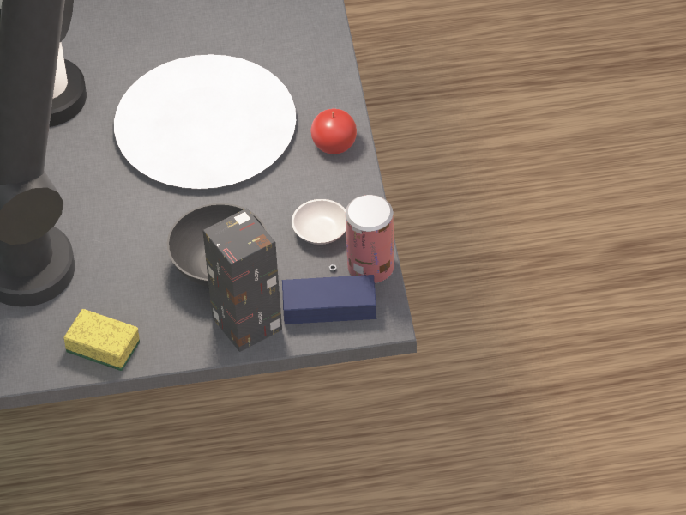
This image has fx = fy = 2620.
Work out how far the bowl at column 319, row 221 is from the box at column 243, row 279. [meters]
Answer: 0.28 m.
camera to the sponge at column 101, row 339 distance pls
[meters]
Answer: 3.59 m.
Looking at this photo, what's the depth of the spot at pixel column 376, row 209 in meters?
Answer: 3.61 m.
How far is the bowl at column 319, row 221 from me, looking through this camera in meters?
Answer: 3.75 m.
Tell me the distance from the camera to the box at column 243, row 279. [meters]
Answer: 3.50 m.
